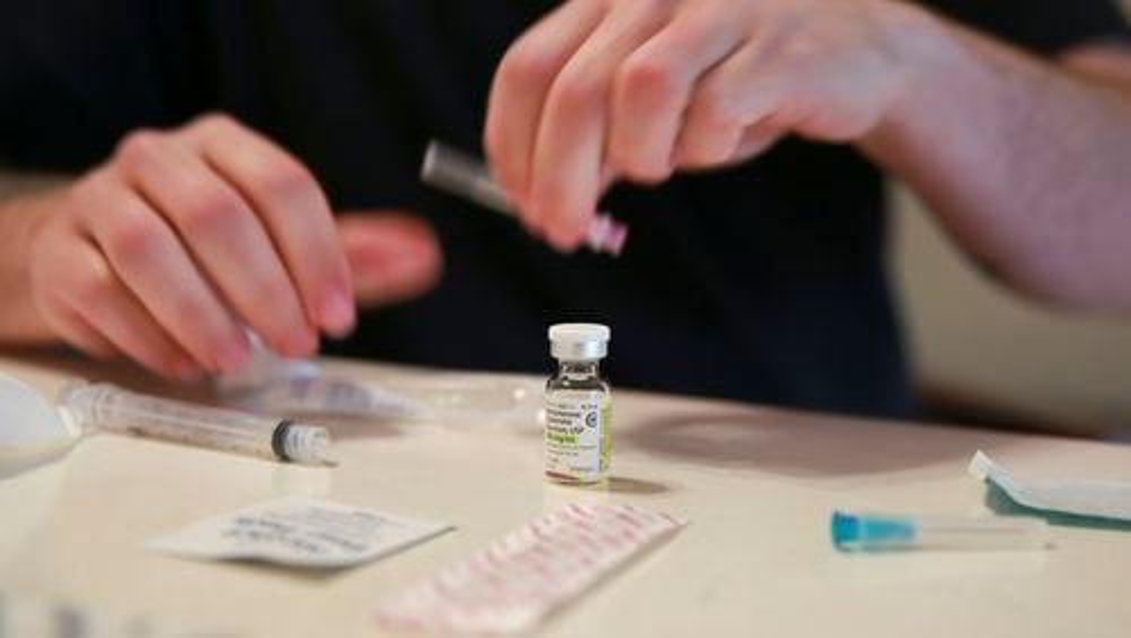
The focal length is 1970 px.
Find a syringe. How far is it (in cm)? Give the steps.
Pixel: (193, 424)
Edges: (62, 399), (329, 444)
Span in the image = √((329 - 62)² + (444 - 399)²) = 271 px
Real span ≈ 6.8 cm
Distance from the camera = focal length · real span / span in the image = 1970 · 6.8 / 271 = 49.4 cm
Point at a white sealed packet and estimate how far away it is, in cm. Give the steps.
Pixel: (299, 535)
Edges: (148, 544), (451, 528)
Span in the image = √((451 - 148)² + (544 - 528)²) = 303 px
Real span ≈ 6.3 cm
Distance from the camera = focal length · real span / span in the image = 1970 · 6.3 / 303 = 41.0 cm
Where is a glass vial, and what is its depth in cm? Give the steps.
Pixel: (577, 406)
Edges: (577, 483), (580, 324)
Span in the image = √((580 - 577)² + (483 - 324)²) = 159 px
Real span ≈ 3.6 cm
Distance from the camera = focal length · real span / span in the image = 1970 · 3.6 / 159 = 44.6 cm
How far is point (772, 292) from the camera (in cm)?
71.4
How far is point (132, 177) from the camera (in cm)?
52.4
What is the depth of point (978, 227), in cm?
61.5
